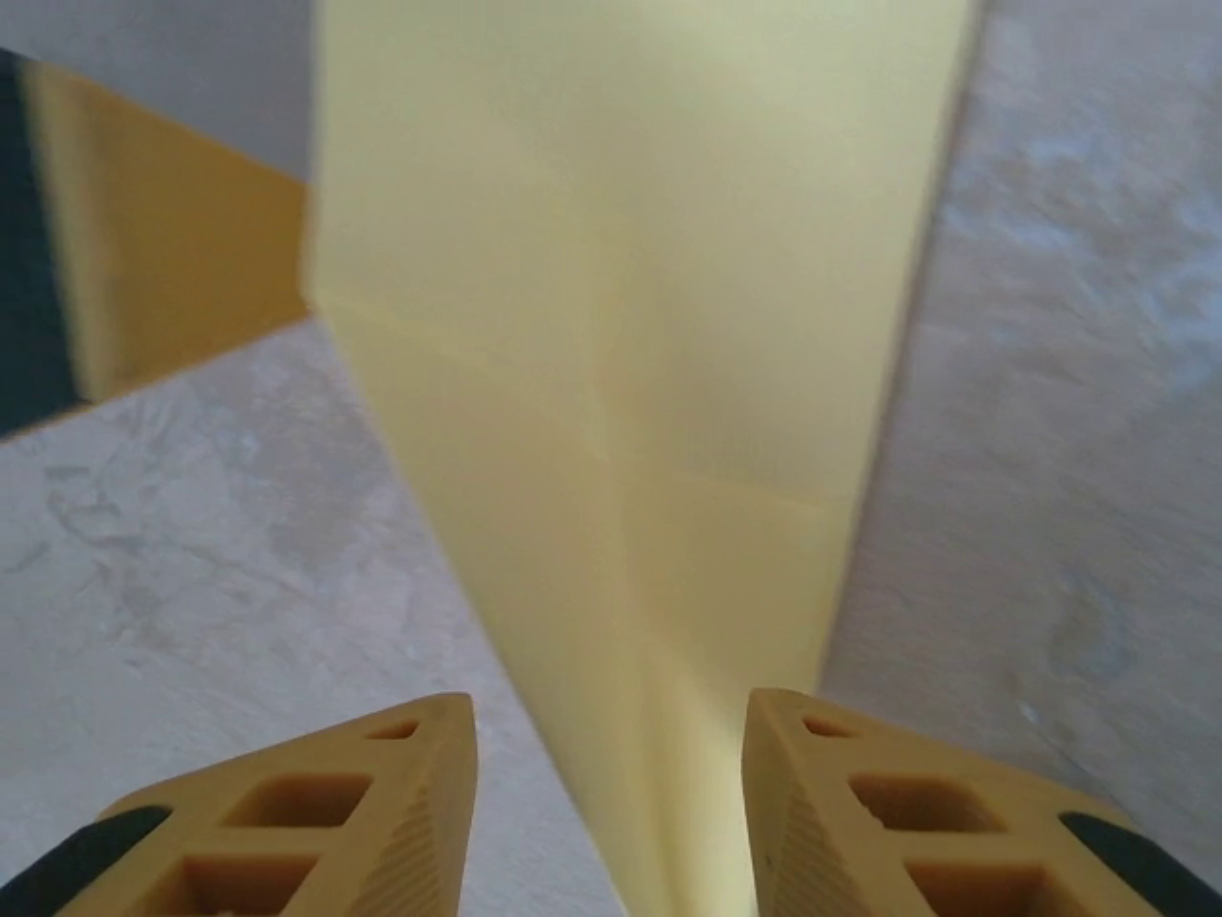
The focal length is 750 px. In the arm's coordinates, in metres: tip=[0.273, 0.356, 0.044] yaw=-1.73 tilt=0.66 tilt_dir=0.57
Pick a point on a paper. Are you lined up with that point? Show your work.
Paper: at (650, 287)
Going straight down, the gripper lands at: (705, 663)
Offset right in the picture ~ -0.008 m
Offset up in the picture ~ 0.062 m
Picture right, in the arm's axes = (cos(yaw), sin(yaw)) = (cos(-1.73), sin(-1.73)) = (-0.159, -0.987)
Picture up, in the arm's axes = (-sin(yaw), cos(yaw)) = (0.987, -0.159)
Move = offset right * picture right + offset up * picture up = -0.008 * (-0.159, -0.987) + 0.062 * (0.987, -0.159) = (0.062, -0.002) m
New position = tip + move = (0.273, 0.356) + (0.062, -0.002) = (0.335, 0.354) m
Distance to move = sqrt(0.062**2 + (-0.002)**2) = 0.062 m
Lined up (within 0.02 m)? 0.062 >= 0.02, so no
